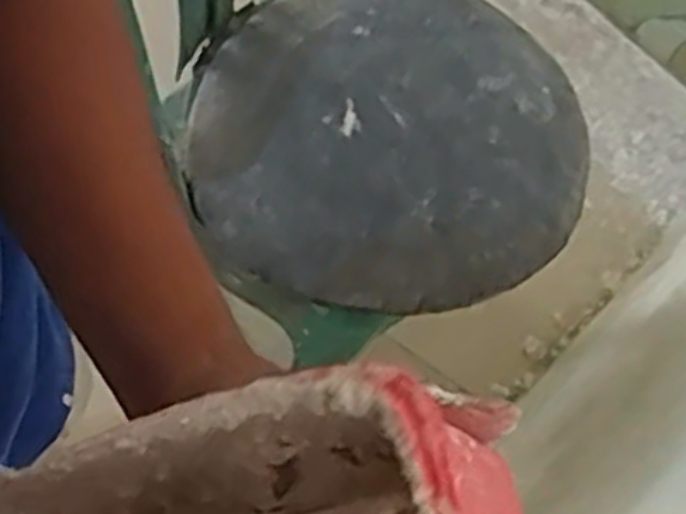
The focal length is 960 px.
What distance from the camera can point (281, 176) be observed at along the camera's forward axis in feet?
3.19

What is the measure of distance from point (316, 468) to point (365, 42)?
2.529 feet

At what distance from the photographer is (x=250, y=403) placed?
0.24 m

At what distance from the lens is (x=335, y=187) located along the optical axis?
0.95m

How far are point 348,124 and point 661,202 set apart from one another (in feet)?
3.04

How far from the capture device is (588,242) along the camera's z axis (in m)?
1.68

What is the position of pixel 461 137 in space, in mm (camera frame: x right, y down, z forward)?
(114, -118, 984)

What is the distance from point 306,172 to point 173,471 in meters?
0.69

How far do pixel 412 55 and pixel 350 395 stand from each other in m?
0.82

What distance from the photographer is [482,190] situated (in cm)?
97.3

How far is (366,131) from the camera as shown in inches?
38.04

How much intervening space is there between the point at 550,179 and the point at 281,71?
29.1cm

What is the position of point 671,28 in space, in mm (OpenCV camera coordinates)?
(546, -382, 1734)

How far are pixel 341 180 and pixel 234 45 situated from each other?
19.7 cm

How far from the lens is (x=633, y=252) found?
1.66 metres

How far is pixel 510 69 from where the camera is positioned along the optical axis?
3.351 feet

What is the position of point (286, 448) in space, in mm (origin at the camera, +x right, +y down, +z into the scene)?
(-16, 55, 275)

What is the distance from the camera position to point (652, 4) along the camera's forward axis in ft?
5.64
